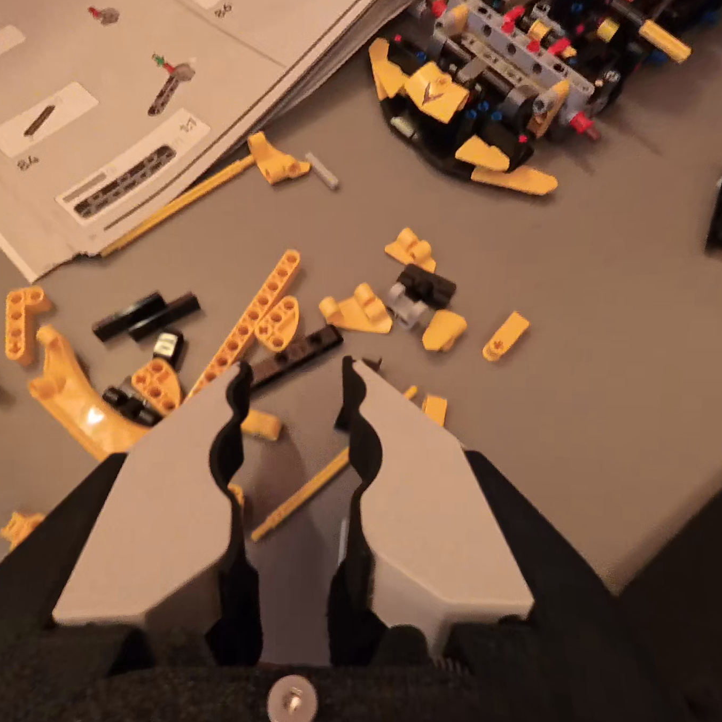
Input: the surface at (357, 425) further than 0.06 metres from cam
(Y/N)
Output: Y
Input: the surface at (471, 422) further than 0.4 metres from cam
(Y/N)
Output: N
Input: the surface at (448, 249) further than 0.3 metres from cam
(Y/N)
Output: N
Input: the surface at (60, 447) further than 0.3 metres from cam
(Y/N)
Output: N
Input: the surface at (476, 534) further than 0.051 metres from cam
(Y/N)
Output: Y
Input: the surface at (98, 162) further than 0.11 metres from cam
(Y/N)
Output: Y
